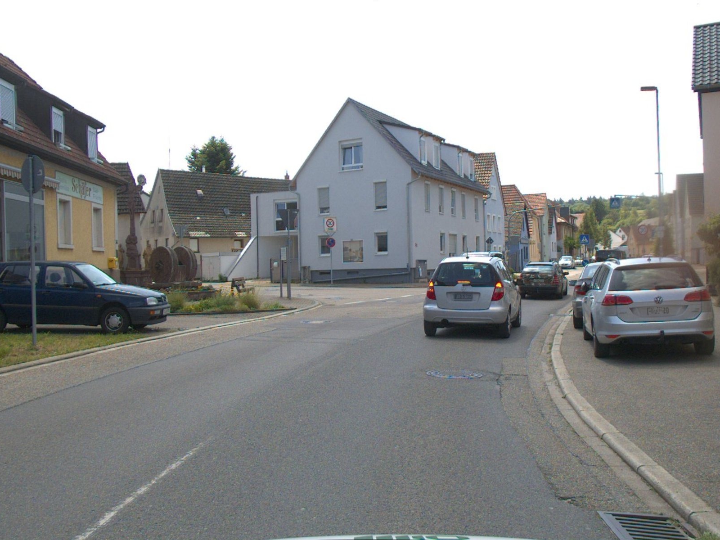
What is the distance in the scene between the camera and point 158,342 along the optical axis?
13603 mm

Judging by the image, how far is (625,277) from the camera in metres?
10.7

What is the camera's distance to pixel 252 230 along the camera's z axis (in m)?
58.5

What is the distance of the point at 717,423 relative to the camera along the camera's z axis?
6.60m

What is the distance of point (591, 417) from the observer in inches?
283

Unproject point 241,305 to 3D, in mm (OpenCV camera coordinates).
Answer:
(-3366, 974, 20808)

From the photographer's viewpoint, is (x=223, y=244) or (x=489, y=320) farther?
(x=223, y=244)

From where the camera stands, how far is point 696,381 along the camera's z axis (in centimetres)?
864

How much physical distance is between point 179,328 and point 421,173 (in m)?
30.4

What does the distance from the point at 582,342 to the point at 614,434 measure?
6986mm

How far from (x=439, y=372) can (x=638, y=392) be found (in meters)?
2.74

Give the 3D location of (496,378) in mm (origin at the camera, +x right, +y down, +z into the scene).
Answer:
(1844, 1399, 9808)

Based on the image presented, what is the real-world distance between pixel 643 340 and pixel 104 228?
82.9 ft

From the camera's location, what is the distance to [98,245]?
30.3m

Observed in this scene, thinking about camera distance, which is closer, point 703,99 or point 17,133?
point 17,133

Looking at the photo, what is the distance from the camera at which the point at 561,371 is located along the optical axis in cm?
1007

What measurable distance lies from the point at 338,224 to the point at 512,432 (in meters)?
39.1

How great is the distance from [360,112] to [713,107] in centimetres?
2501

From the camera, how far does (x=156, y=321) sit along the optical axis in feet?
49.4

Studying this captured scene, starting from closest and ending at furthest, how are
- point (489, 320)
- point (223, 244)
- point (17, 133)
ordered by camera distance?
point (489, 320) < point (17, 133) < point (223, 244)

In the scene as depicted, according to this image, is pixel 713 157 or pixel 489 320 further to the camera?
pixel 713 157

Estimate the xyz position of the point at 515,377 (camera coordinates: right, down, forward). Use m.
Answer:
(2.09, 1.39, 9.79)

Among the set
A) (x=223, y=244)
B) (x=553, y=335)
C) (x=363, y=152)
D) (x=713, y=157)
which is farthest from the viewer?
(x=223, y=244)
